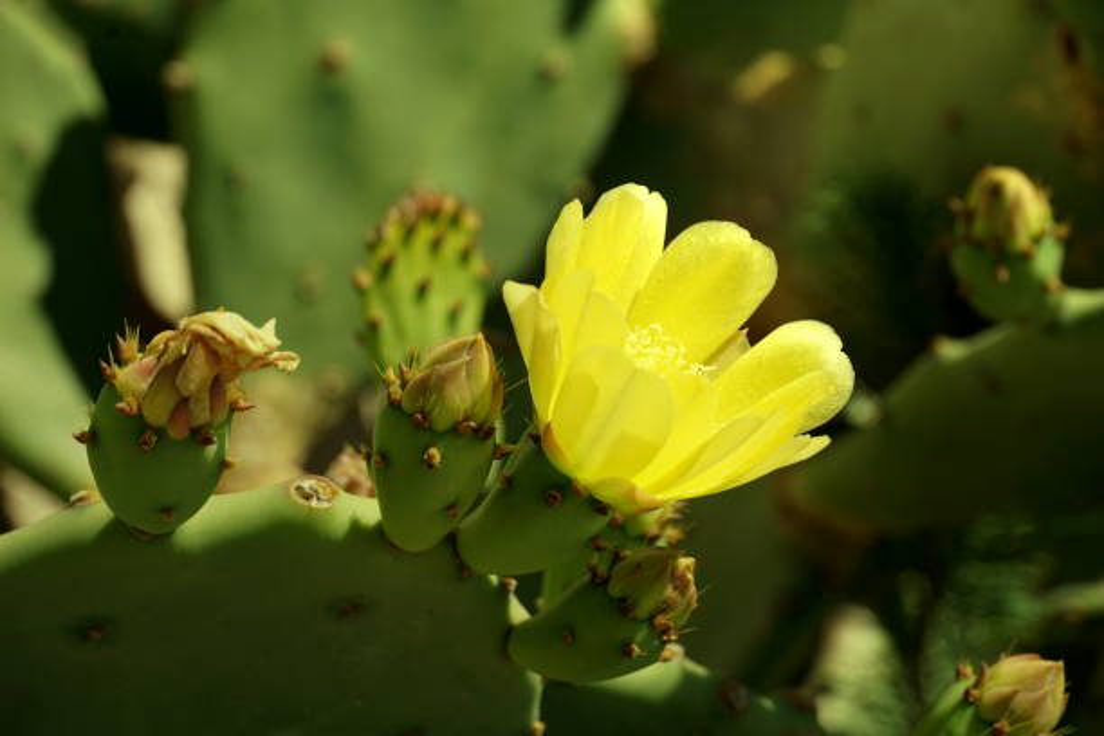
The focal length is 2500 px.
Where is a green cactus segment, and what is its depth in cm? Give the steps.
Location: (610, 619)
Opposite edges: (524, 664), (693, 574)
Size in pixels = √((693 − 524)² + (664 − 574)²) = 191 px
True size ≈ 3.9 cm
Depth = focal length × true size / size in pixels = 2500 × 3.9 / 191 = 51.0 cm
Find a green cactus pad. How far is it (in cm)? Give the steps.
Location: (421, 278)
Opposite edges: (392, 365), (448, 197)
Size in pixels = √((448 − 392)² + (365 − 197)²) = 177 px
True size ≈ 4.7 cm
Depth = focal length × true size / size in pixels = 2500 × 4.7 / 177 = 66.4 cm
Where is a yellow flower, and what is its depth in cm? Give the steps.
Location: (666, 358)
Opposite edges: (547, 264), (803, 459)
Size in pixels = √((803 − 547)² + (459 − 264)²) = 322 px
True size ≈ 6.2 cm
Depth = focal length × true size / size in pixels = 2500 × 6.2 / 322 = 48.1 cm
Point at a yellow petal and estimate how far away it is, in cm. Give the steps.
Location: (733, 455)
Opposite edges: (662, 498), (800, 412)
Size in pixels = √((800 − 662)² + (498 − 412)²) = 163 px
True size ≈ 3.1 cm
Depth = focal length × true size / size in pixels = 2500 × 3.1 / 163 = 47.5 cm
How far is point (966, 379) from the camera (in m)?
0.721
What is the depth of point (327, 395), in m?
0.802
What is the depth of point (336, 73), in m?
0.792
